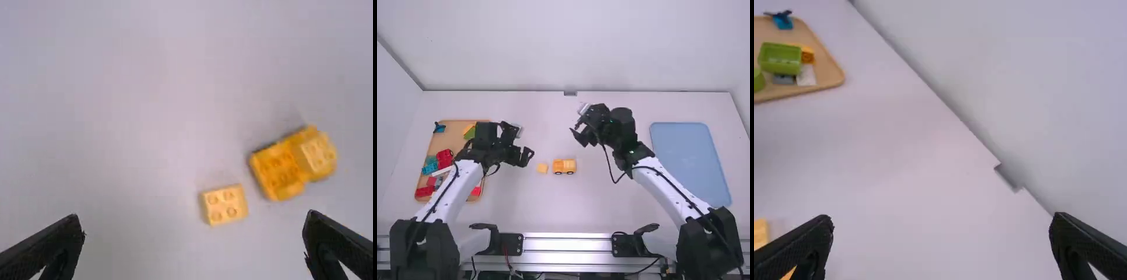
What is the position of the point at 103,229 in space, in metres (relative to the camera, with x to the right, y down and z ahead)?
(-0.083, 0.081, 0.213)

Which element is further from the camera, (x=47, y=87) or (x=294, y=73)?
(x=294, y=73)

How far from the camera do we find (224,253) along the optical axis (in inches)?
9.17

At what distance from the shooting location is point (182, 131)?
0.249 m

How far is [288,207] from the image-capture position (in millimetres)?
260

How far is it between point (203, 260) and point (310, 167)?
5.68 inches

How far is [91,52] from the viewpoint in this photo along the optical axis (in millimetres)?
245

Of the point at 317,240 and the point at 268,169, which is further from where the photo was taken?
the point at 268,169

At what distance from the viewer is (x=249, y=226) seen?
0.245m

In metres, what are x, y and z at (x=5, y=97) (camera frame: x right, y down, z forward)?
(-0.179, -0.043, 0.217)

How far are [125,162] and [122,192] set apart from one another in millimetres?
29

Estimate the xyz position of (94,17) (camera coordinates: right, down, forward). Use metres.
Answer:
(-0.110, -0.141, 0.254)

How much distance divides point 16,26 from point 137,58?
4.91 inches

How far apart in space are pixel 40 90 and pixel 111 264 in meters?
0.183

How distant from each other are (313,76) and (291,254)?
0.750ft

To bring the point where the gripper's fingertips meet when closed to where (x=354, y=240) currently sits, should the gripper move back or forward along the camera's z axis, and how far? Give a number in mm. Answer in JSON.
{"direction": "back", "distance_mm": 28}

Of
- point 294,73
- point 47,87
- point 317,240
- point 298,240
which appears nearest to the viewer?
point 317,240

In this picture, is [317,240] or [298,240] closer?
[317,240]

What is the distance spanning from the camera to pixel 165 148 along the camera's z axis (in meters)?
0.242

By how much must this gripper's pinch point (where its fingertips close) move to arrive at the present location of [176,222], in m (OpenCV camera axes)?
(-0.015, 0.047, 0.134)

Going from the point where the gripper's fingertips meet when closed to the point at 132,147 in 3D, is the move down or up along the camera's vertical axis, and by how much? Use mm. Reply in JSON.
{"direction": "up", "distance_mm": 29}

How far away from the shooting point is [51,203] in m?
0.207

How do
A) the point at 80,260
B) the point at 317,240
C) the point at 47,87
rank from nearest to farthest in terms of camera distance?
the point at 317,240 → the point at 80,260 → the point at 47,87

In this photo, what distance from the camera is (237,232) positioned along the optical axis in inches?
9.46

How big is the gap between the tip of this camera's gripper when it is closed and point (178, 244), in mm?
147

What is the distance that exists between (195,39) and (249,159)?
160mm

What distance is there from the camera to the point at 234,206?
225 millimetres
